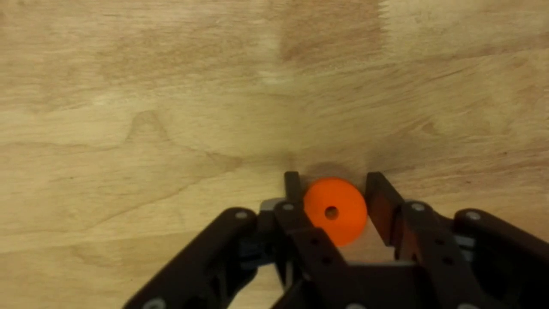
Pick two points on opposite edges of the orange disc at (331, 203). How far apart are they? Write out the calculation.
True size ≈ 3.6 cm
Edge pixels: (311, 184), (361, 231)
Size in the image = sqrt((361 - 311)^2 + (231 - 184)^2) = 69 px
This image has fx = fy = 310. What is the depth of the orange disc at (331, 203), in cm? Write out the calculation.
Depth = focal length * true size / size in the image = 310 * 3.6 / 69 = 16.2 cm
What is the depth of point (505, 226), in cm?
11.2
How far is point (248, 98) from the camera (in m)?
0.176
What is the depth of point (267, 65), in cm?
17.4
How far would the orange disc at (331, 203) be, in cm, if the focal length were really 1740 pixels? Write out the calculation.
Depth = focal length * true size / size in the image = 1740 * 3.6 / 69 = 90.8 cm
